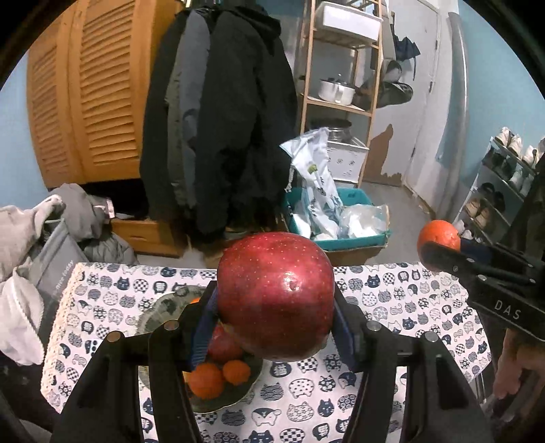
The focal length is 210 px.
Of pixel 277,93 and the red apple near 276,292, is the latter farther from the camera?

No.

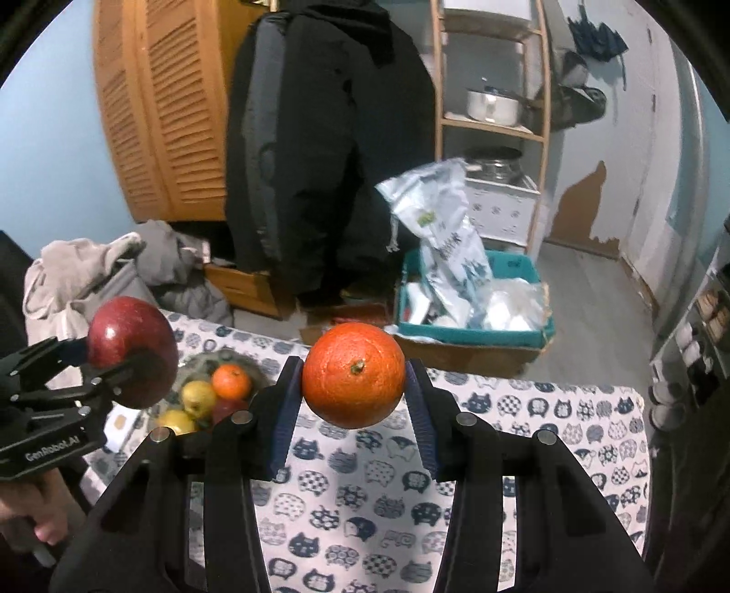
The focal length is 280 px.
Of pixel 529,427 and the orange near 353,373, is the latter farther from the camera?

No.

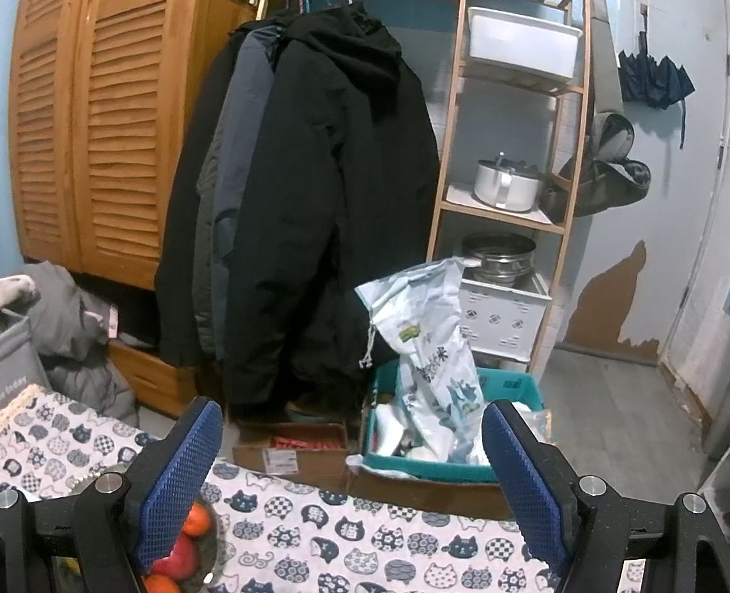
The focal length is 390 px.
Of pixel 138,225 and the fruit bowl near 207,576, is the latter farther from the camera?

No.

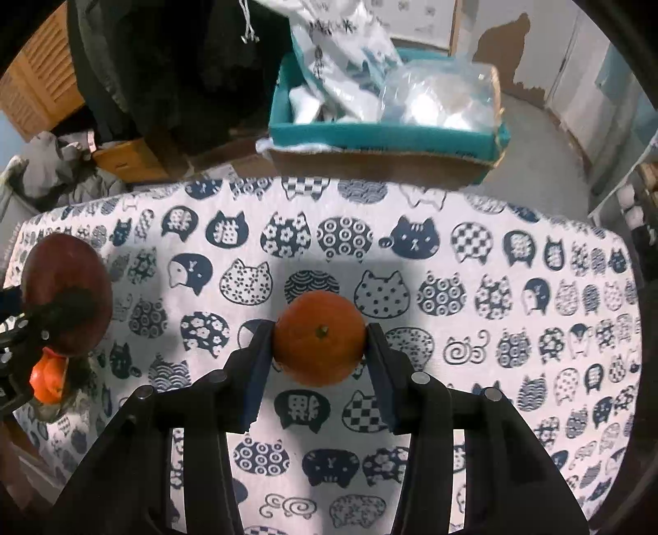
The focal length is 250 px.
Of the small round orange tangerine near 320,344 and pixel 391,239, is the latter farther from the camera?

Yes.

